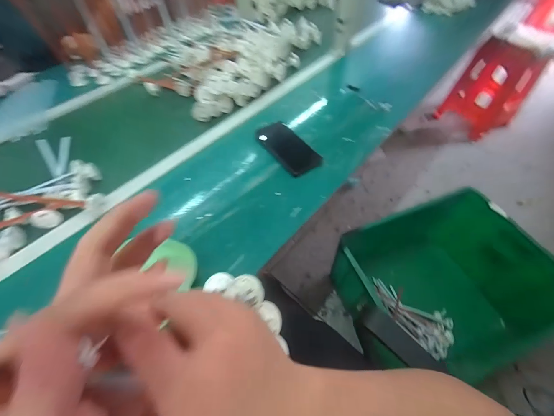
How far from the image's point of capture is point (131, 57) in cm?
86.9

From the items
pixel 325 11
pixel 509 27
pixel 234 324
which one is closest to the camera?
pixel 234 324

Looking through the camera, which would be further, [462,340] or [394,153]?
[394,153]

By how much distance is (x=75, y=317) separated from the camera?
96 millimetres

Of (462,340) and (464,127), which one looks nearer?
(462,340)

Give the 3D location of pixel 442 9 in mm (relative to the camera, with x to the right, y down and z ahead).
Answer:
(686, -821, 1025)

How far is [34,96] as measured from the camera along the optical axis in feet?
2.62

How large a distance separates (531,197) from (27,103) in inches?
86.80

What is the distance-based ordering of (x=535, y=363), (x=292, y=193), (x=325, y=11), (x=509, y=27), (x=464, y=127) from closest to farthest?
1. (x=292, y=193)
2. (x=535, y=363)
3. (x=325, y=11)
4. (x=509, y=27)
5. (x=464, y=127)

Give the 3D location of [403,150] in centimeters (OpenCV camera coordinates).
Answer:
(81.4, -36.9, 158.9)

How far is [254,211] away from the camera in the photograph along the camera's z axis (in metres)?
0.46

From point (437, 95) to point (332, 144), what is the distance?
1748 millimetres

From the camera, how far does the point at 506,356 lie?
97.2 centimetres

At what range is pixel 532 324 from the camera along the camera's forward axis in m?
0.88

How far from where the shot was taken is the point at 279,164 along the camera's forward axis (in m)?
0.53

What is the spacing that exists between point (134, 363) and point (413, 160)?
170.2 centimetres

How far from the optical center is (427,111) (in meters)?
1.88

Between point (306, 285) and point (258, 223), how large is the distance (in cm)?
75.3

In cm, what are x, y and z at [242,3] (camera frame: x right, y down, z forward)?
(-14.6, -87.1, 105.3)

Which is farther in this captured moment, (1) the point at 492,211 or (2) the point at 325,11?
(2) the point at 325,11

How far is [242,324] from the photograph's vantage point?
15.9cm

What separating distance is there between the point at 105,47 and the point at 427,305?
5.542 feet

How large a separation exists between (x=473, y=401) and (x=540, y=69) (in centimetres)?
213.2
